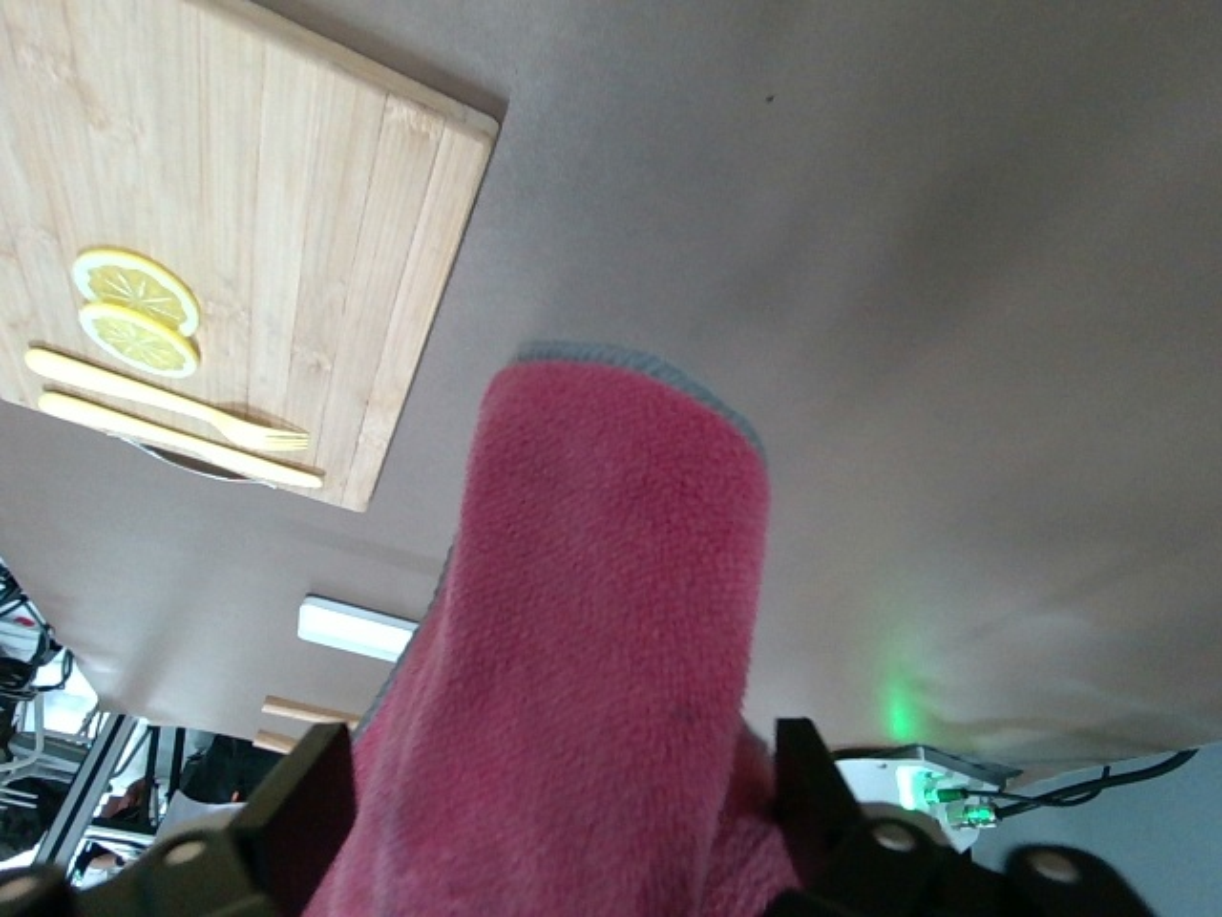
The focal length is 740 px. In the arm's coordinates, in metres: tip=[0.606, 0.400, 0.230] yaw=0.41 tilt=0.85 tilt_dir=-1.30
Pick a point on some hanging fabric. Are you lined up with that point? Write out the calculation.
Hanging fabric: at (571, 650)
Spot straight below the gripper: (667, 154)
Error right in the image ≈ 0.002 m
Error up in the image ≈ 0.032 m, ignoring height (the point only appears below the landing spot because of the viewpoint)
Image right, in the arm's axes = (cos(yaw), sin(yaw)) = (cos(0.41), sin(0.41)) = (0.917, 0.399)
Image up, in the arm's axes = (-sin(yaw), cos(yaw)) = (-0.399, 0.917)
Move = error right · image right + error up · image up = 0.002 · (0.917, 0.399) + 0.032 · (-0.399, 0.917) = (-0.011, 0.030) m
New position = tip + move = (0.606, 0.400) + (-0.011, 0.030) = (0.595, 0.430) m
Length of the move = √((-0.011)² + 0.030²) = 0.032 m
Lined up (within 0.02 m)? 0.032 ≥ 0.02, so no
